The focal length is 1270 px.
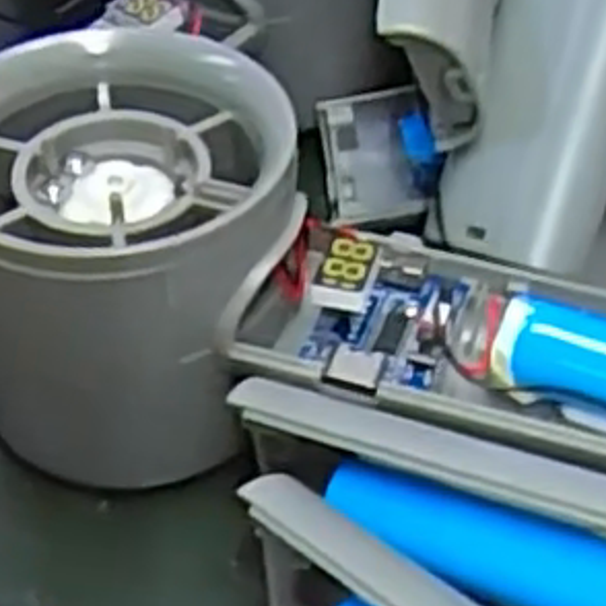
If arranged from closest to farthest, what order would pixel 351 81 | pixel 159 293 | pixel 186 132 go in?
pixel 159 293
pixel 186 132
pixel 351 81

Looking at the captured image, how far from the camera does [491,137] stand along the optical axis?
0.23 m

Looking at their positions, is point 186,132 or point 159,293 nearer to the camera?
point 159,293

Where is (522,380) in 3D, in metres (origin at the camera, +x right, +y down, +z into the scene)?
(0.033, 0.012, 0.191)

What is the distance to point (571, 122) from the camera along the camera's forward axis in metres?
0.22

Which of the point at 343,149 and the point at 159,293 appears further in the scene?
the point at 343,149

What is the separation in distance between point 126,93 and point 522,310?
7.6 centimetres

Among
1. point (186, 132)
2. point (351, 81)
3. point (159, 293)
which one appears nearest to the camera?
point (159, 293)

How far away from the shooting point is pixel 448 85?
21.6cm

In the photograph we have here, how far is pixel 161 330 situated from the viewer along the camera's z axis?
18.7 centimetres

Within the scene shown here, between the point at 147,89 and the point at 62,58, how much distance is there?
1.5 centimetres

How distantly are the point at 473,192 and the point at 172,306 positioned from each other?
0.07m

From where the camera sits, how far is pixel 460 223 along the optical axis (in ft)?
0.75

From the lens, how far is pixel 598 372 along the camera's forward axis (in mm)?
189

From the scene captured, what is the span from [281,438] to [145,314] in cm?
2.7

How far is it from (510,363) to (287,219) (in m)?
0.04

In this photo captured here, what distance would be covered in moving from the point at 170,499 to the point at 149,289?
0.05 m

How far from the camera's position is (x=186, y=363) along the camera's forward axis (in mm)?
194

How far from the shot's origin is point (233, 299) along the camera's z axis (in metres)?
0.19

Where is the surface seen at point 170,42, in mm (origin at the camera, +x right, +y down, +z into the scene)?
(-22, -44, 214)

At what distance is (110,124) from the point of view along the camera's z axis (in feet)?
0.69

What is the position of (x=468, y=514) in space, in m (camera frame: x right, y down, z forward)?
(0.024, 0.030, 0.180)
